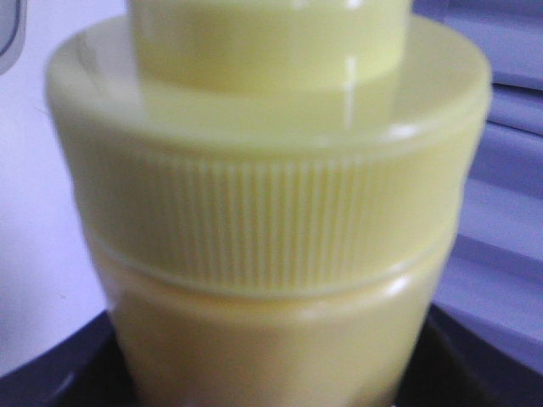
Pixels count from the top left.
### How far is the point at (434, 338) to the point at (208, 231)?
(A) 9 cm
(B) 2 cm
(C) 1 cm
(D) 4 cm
D

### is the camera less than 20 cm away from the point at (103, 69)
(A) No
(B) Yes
B

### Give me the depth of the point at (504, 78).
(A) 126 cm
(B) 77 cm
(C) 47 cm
B

